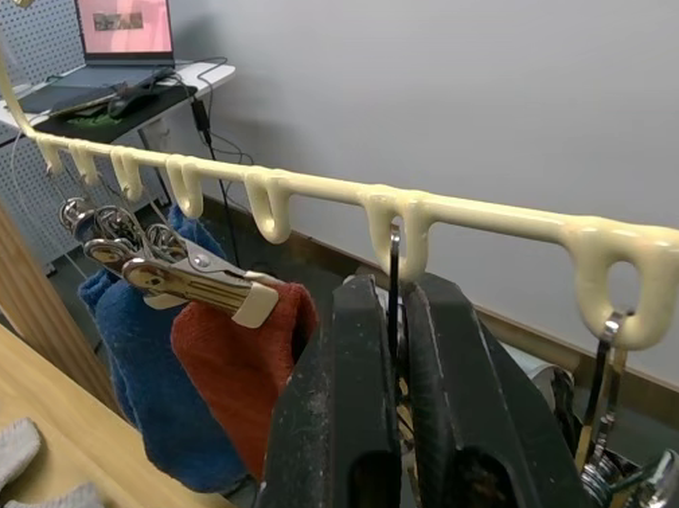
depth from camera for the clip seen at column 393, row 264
9.2 centimeters
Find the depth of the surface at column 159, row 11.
120.4 centimeters
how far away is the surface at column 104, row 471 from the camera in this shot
36.3 centimeters
